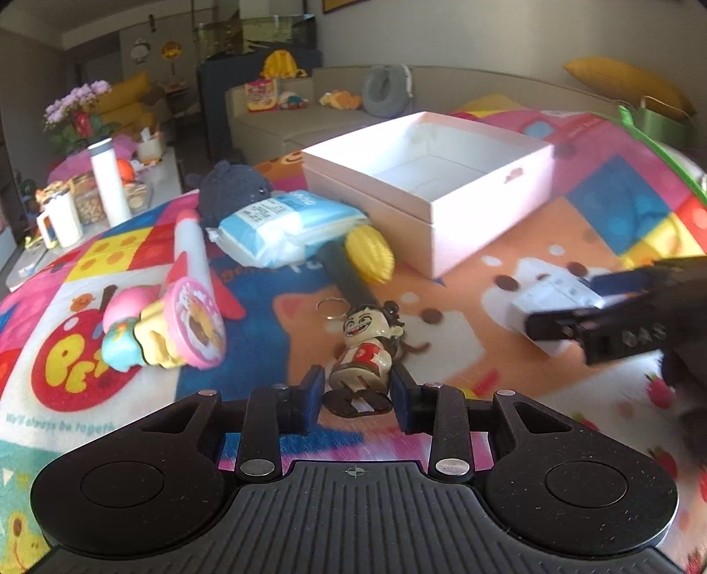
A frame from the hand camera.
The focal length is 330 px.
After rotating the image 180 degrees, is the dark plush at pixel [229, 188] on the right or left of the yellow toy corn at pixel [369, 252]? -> right
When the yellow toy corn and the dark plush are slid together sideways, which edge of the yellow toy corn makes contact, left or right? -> left
